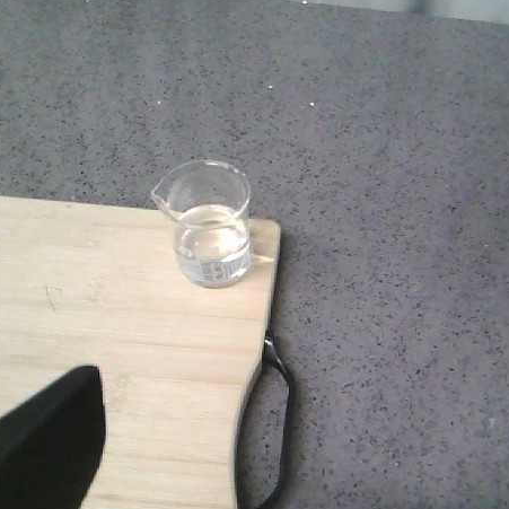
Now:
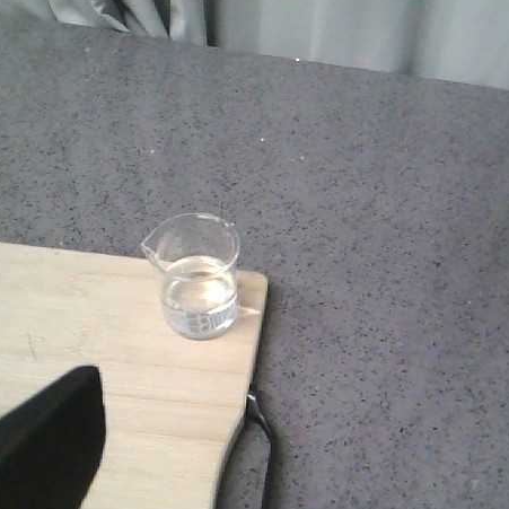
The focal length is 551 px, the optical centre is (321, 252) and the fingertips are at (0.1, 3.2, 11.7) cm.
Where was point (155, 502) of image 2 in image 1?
[177, 443]
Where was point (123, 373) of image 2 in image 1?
[141, 321]
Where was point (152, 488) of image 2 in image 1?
[174, 430]
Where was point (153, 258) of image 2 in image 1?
[164, 206]
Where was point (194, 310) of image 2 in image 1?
[208, 259]
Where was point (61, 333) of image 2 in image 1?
[77, 284]
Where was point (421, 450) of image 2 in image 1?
[438, 391]
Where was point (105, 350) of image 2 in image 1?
[122, 299]
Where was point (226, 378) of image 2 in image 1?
[242, 325]
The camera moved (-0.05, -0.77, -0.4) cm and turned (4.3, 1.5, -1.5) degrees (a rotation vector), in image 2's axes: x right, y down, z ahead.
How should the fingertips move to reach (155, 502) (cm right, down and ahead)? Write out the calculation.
Match in image 1: (177, 443)
Lens distortion: small, but there's too little parallax to triangulate reliably
Estimated depth: about 26.2 cm
Right of the camera = (x - centre x) * depth / focal length = (155 - 321) * 26.2 / 551 = -7.9 cm
Down from the camera = (y - centre y) * depth / focal length = (502 - 252) * 26.2 / 551 = 11.9 cm
From the fingertips = (right, down, depth) - fingertips = (-7.9, 11.9, 26.2) - (0.1, 3.2, 11.7) = (-8.0, 8.7, 14.5) cm
Between the fingers? no
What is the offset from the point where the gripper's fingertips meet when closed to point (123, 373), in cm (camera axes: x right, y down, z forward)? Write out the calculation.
Match in image 1: (141, 321)
Lens distortion: small, but there's too little parallax to triangulate reliably
Estimated depth: about 30.6 cm
Right of the camera = (x - centre x) * depth / focal length = (123 - 321) * 30.6 / 551 = -11.0 cm
Down from the camera = (y - centre y) * depth / focal length = (373 - 252) * 30.6 / 551 = 6.7 cm
From the fingertips = (right, down, depth) - fingertips = (-11.0, 6.7, 30.6) - (0.1, 3.2, 11.7) = (-11.1, 3.5, 18.9) cm
Between the fingers? no
